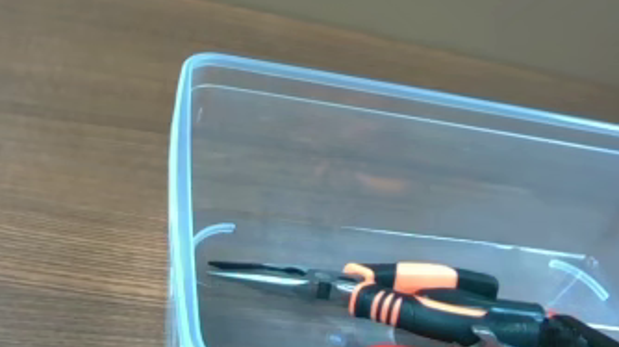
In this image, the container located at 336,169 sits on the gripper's right.
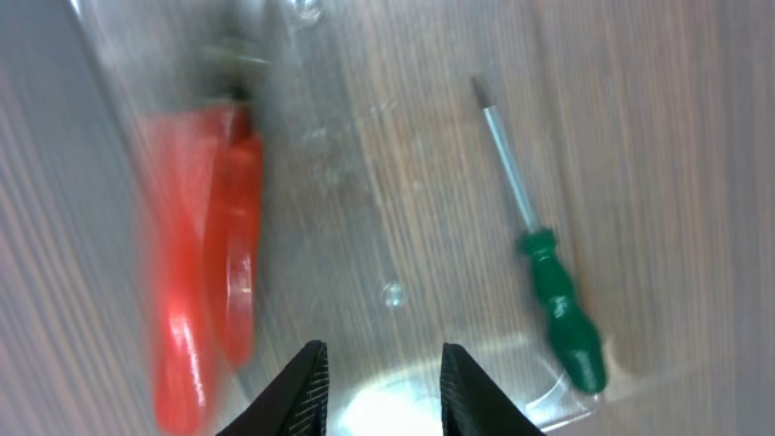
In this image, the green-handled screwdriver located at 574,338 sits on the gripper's right.
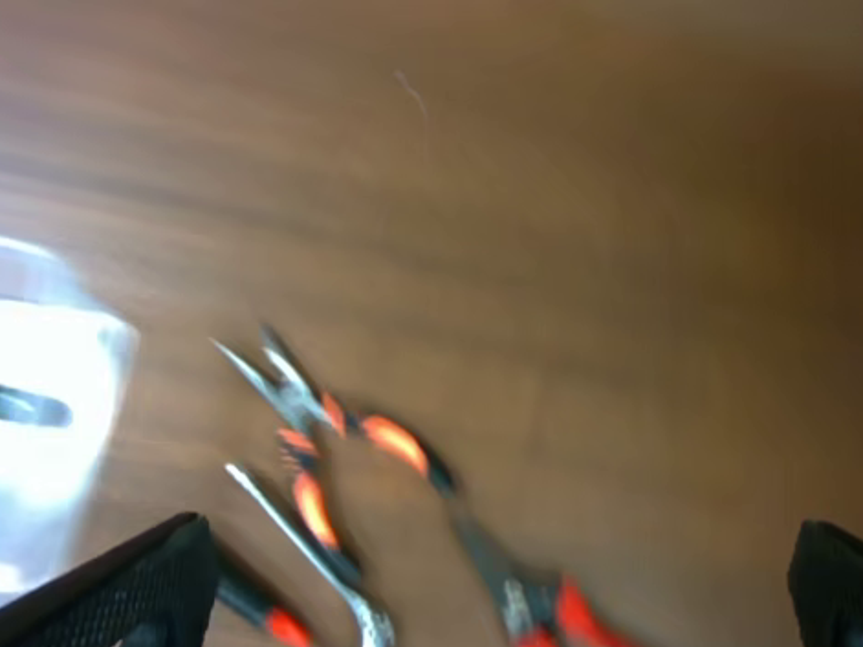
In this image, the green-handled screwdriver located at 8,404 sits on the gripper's left.
